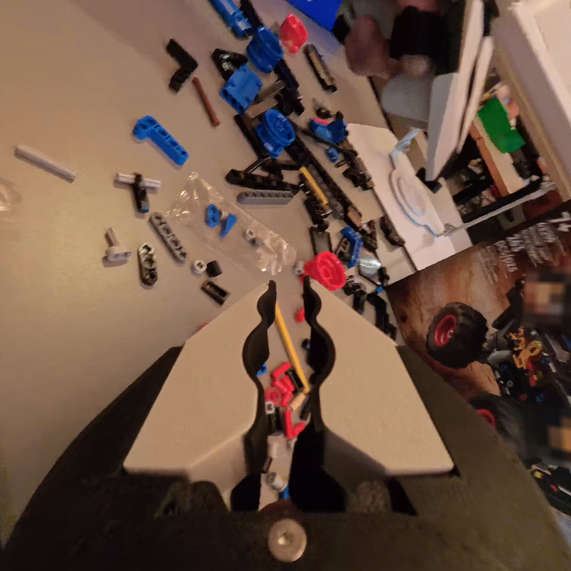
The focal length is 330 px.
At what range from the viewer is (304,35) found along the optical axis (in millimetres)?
399

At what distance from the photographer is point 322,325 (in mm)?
103

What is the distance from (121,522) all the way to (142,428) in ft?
0.063

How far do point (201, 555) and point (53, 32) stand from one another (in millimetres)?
265

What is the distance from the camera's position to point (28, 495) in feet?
0.359

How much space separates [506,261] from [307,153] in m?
0.195

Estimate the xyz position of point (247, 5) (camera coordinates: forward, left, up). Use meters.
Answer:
(0.355, 0.037, 0.278)

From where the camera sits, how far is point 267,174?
279mm

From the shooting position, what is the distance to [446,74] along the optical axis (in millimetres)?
218

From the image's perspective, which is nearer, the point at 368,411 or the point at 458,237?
the point at 368,411

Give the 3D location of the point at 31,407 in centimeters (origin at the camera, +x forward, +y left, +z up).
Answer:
(12.1, 9.5, -4.6)

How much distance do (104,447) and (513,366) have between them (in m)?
0.287

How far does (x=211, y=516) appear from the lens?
49 mm

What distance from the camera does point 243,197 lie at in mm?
237

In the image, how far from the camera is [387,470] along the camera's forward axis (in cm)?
6.0

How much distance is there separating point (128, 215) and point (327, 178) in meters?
0.202

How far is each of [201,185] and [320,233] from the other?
11.0 centimetres

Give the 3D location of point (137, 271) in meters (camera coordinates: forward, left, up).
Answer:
(0.171, 0.076, 0.006)

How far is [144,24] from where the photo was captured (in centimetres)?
25.3
